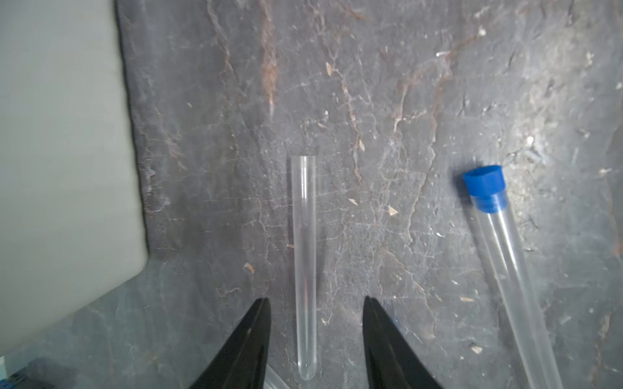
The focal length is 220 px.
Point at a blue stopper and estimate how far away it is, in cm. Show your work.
Position in the image: (485, 182)
Opposite edges: (481, 167), (492, 212)
Size in pixels = √((492 - 481)² + (212 - 167)²) = 46 px
Actual size ≈ 2.3 cm
Depth = focal length · actual size / size in pixels = 220 · 2.3 / 46 = 11.0 cm
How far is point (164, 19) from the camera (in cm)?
15.4
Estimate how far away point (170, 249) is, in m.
0.182
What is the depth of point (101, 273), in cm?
14.5
